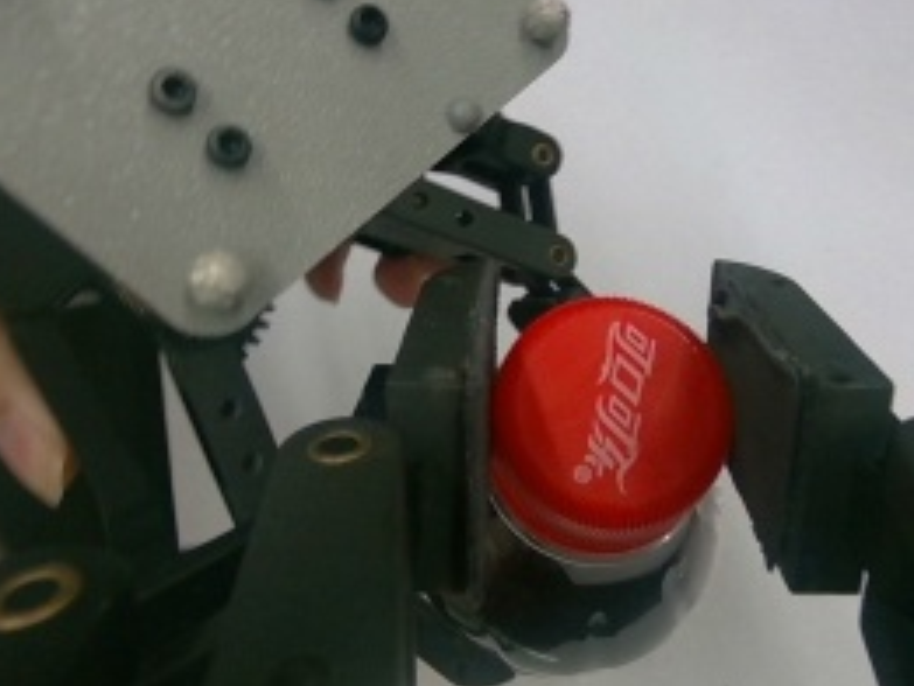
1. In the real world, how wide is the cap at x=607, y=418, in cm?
2.7 cm
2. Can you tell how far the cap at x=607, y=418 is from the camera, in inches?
3.4 in
